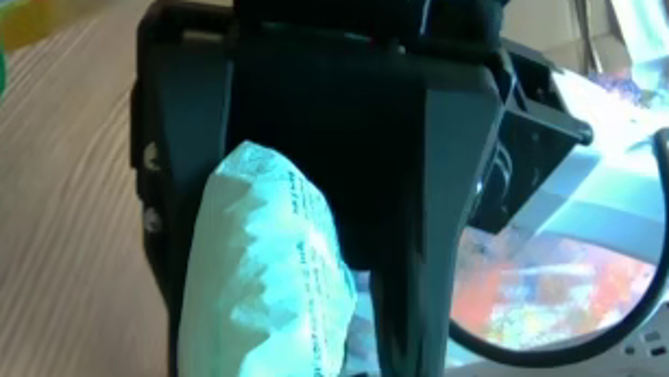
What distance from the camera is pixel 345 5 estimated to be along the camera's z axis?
0.185m

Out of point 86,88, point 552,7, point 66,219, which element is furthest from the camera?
point 552,7

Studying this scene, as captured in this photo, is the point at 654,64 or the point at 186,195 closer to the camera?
the point at 186,195

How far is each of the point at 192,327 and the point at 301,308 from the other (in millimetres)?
17

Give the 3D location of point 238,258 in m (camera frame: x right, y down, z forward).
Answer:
(-0.015, 0.011, 0.110)

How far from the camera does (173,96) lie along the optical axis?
0.532ft

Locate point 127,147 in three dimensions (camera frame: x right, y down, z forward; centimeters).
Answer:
(-17.5, -3.5, 58.5)

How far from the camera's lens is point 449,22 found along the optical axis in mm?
253

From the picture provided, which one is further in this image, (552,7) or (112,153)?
(552,7)

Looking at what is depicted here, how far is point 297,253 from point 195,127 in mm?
59

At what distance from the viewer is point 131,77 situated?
63.4 cm

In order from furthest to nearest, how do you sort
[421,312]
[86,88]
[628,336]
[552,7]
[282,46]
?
[552,7], [86,88], [628,336], [282,46], [421,312]

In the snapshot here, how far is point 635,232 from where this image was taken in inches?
13.19

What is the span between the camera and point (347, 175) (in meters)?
0.193

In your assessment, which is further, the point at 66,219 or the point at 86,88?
the point at 86,88

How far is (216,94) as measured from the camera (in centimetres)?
16.5

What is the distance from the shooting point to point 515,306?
1.105m

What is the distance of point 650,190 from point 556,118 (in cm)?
6.7

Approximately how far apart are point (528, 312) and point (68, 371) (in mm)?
830

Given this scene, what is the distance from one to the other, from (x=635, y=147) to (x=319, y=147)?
0.574 feet

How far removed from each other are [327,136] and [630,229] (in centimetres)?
20.0

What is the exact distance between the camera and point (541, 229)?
32.3 cm

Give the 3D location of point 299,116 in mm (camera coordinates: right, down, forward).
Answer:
(-9, -18, 184)
